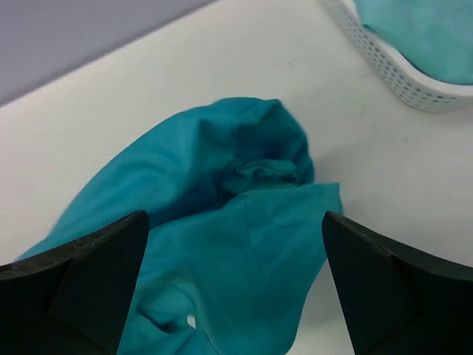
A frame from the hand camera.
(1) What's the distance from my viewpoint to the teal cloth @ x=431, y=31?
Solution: About 30.5 cm.
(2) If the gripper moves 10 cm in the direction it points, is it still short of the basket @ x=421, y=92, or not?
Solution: Yes.
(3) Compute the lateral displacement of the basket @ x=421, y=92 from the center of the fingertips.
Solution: Right: 21.0 cm.
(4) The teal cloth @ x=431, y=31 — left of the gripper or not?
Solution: No.
